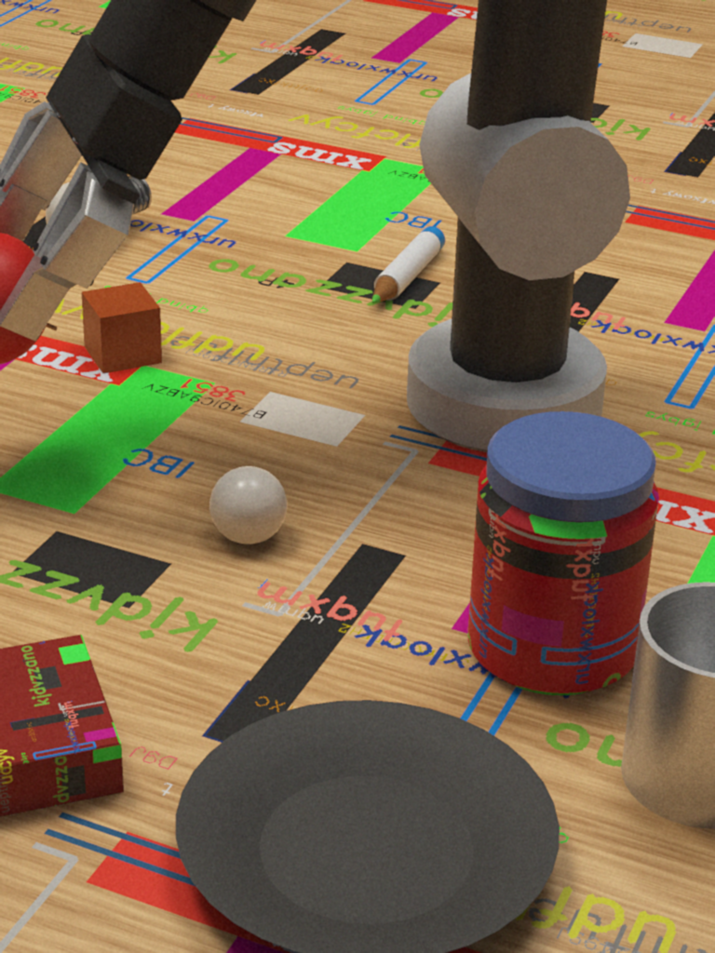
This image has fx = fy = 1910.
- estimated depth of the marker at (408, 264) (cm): 124
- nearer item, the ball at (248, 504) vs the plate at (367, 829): plate
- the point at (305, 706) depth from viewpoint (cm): 84
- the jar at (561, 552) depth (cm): 84
